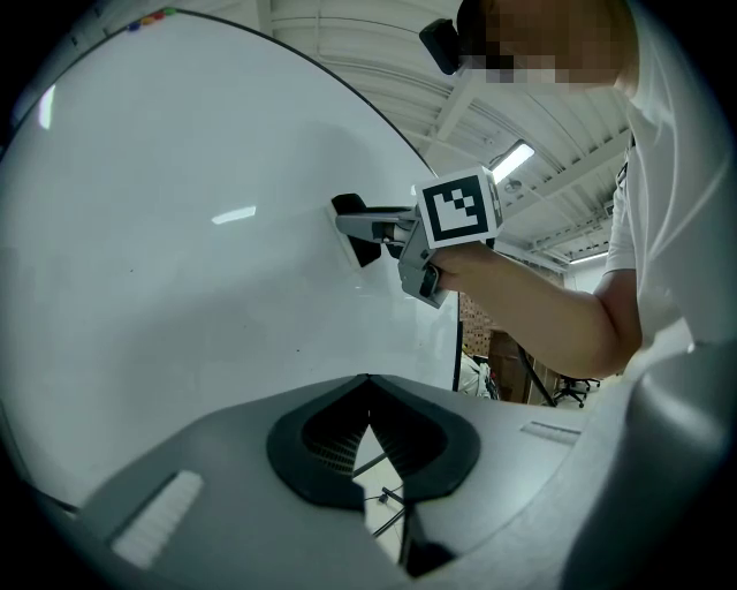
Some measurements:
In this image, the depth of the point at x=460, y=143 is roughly 115 centimeters.
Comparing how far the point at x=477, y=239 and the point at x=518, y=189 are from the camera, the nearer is the point at x=477, y=239.
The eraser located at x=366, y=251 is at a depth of 28 centimeters.
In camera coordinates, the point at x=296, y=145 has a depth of 22 centimeters.
